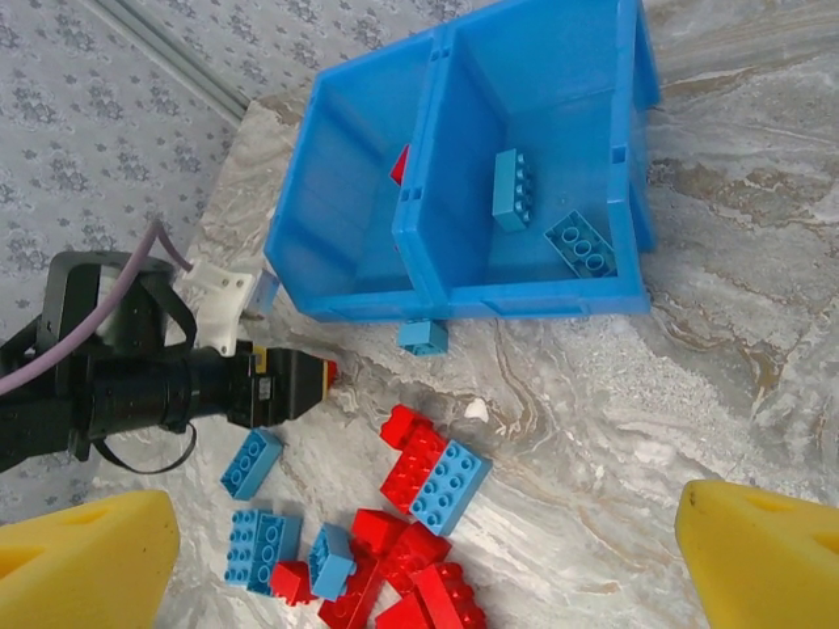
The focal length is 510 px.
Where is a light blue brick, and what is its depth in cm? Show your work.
Position in the image: (452, 484)
Edge pixels: (426, 526), (471, 453)
Span in the image = sqrt((471 - 426)^2 + (526 - 453)^2) = 86 px
Real span: about 6.4 cm
Distance = focal length * real span / span in the image = 510 * 6.4 / 86 = 38.0 cm
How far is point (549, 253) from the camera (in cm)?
42.5
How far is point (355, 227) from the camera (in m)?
0.541
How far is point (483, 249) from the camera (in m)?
0.447
